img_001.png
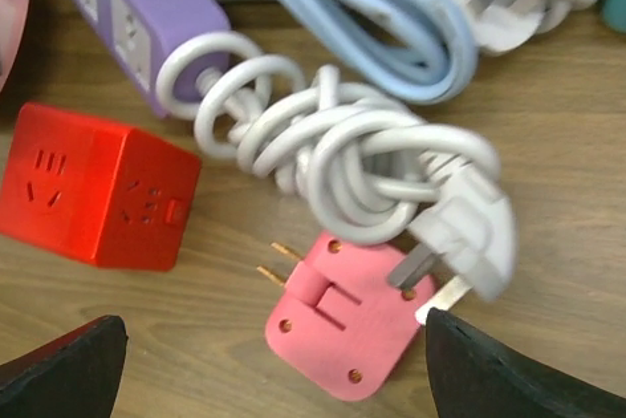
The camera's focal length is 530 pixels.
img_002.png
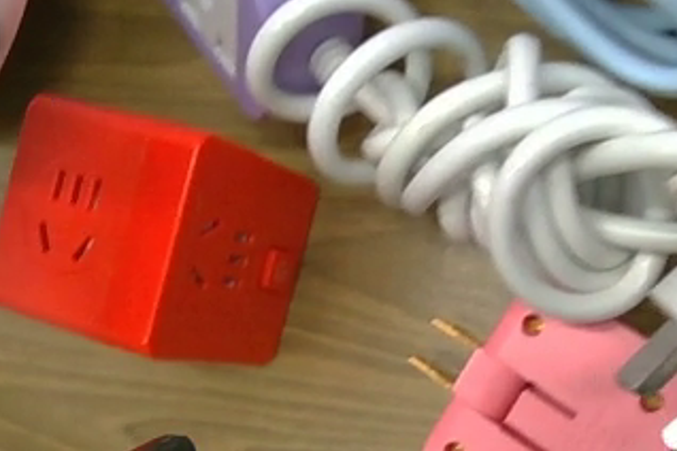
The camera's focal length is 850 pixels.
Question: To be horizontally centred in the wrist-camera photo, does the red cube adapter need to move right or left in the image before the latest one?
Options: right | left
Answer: right

